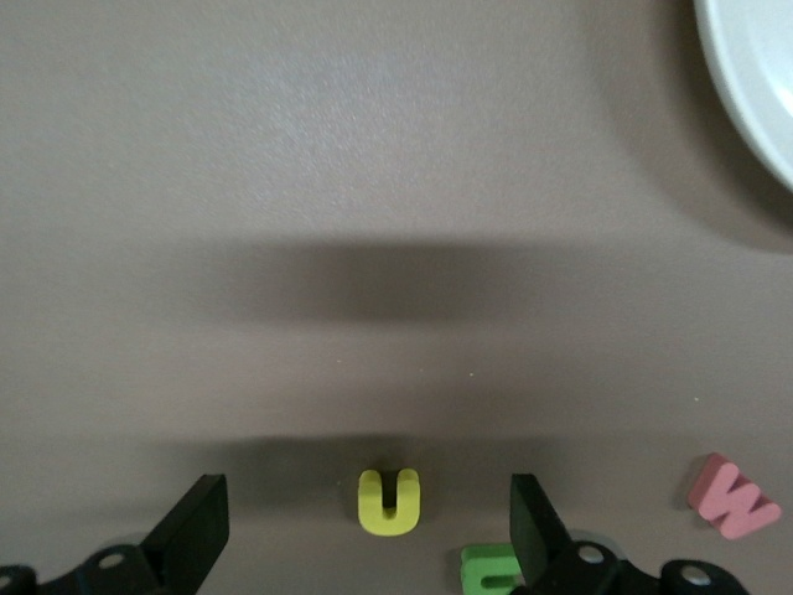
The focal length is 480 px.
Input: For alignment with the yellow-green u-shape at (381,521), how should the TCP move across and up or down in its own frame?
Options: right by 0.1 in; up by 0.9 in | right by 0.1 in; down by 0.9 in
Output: right by 0.1 in; down by 0.9 in
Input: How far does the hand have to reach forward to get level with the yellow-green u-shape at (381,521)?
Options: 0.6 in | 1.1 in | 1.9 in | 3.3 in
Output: 0.6 in
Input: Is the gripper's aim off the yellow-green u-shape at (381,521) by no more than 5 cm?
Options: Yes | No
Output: Yes
